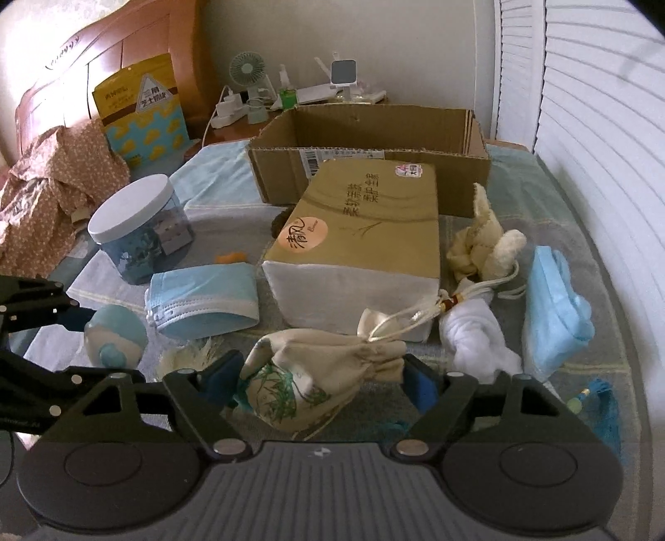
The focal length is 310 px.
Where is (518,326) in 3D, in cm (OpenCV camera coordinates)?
(12.8, 2.7, 17.5)

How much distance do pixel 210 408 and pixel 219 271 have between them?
163 mm

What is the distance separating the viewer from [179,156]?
74.2cm

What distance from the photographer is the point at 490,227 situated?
187 millimetres

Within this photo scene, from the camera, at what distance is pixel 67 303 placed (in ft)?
0.554

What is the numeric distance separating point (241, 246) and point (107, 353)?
0.525 feet

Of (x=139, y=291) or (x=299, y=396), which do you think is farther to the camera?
(x=139, y=291)

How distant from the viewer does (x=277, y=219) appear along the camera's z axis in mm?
278

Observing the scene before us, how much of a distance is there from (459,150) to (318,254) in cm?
27.5

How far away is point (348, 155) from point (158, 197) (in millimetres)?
173

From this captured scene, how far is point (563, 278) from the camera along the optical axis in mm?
141

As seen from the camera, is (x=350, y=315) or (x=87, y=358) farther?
(x=87, y=358)

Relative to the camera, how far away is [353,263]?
0.157m

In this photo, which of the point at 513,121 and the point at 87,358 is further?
the point at 513,121

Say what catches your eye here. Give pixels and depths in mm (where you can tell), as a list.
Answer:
- white cloth (478,337): 141 mm
- gold tissue box (357,233): 171 mm
- cream plush (482,246): 192 mm
- open cardboard box (370,146)
- cream drawstring pouch (307,375): 115 mm

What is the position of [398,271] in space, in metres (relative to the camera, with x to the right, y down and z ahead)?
(0.036, -0.007, 0.150)

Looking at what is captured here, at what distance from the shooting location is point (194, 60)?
670mm

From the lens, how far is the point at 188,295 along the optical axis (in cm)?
20.1
